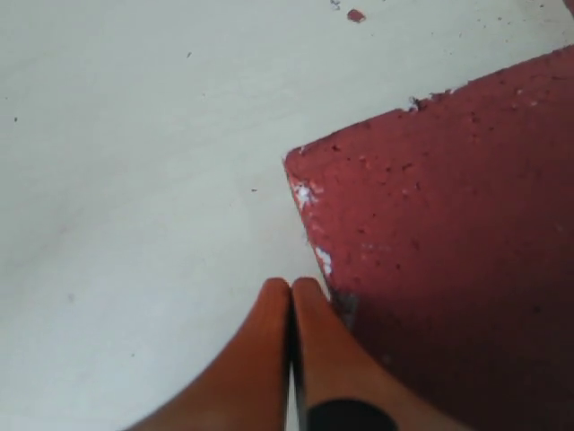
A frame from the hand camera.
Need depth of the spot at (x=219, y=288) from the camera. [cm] 16.6
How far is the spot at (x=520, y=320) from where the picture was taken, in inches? 4.2
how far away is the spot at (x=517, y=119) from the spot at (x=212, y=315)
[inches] 4.7
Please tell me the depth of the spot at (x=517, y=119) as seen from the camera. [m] 0.121
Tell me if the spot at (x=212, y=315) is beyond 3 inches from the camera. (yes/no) Yes
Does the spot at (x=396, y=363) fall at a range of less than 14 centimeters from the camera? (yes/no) Yes
